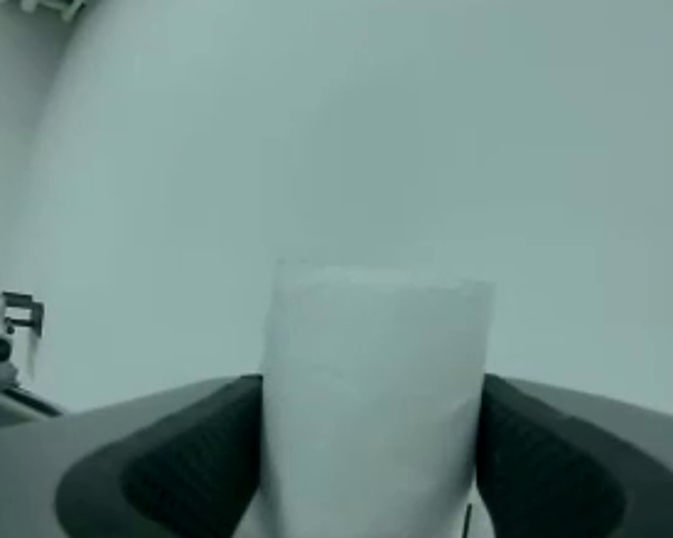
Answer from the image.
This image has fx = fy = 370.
What's the camera's distance to the spot at (202, 359)? No need to be exact. Tell me briefly. Maybe 0.44 metres.
Of the spot at (190, 20) and the spot at (455, 212), is the latter farther from the camera? (Y/N) N.
How far is the spot at (190, 227) from where the picture was taken? No need to be exact. Tell me briefly. Estimated at 0.49 metres.
Tell me the depth offset from the spot at (202, 136) to the spot at (116, 212). No need to be exact. Tell me briefly. The spot at (116, 212) is farther by 0.16 metres.
